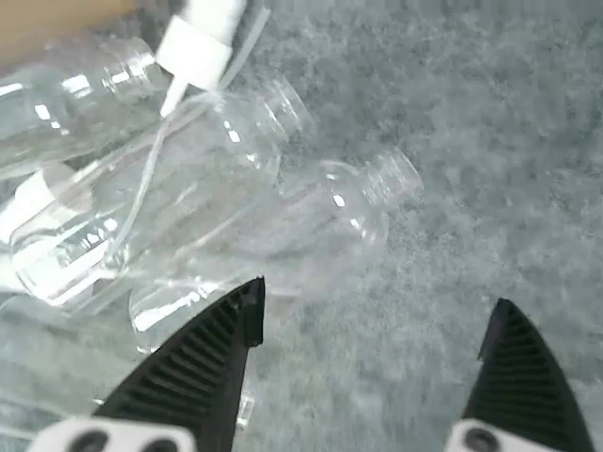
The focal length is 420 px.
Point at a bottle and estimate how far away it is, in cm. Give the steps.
Pixel: (318, 230)
Edge pixels: (139, 345), (414, 169)
Apparent size = sqrt((414 - 139)^2 + (345 - 169)^2) = 326 px
Physical size: about 14.8 cm
Depth = focal length * physical size / apparent size = 420 * 14.8 / 326 = 19.1 cm
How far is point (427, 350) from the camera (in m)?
0.184
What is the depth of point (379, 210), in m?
0.173
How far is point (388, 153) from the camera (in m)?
0.168
